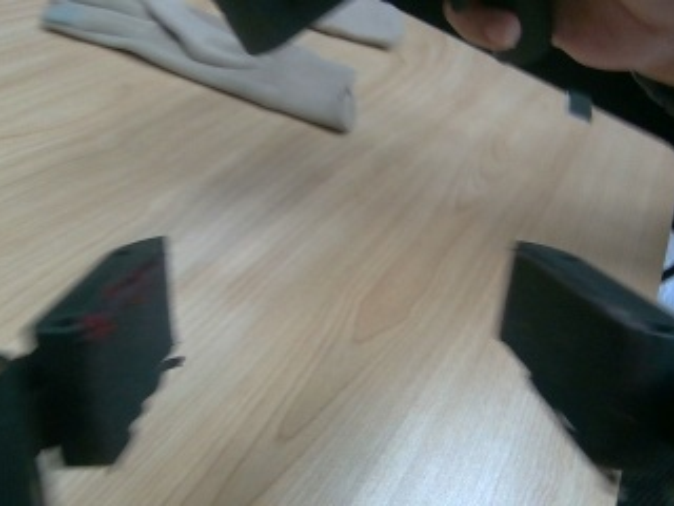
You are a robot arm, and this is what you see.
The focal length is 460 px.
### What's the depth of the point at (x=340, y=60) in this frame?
Approximately 15.3 in.

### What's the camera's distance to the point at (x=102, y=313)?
It's roughly 2.5 in from the lens.

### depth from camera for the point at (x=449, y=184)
Maybe 12.5 in.

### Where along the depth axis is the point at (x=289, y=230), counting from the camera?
It's 10.0 in away.

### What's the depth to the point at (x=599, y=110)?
Its depth is about 17.4 in.

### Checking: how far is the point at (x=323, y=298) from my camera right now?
That's 9.1 in.

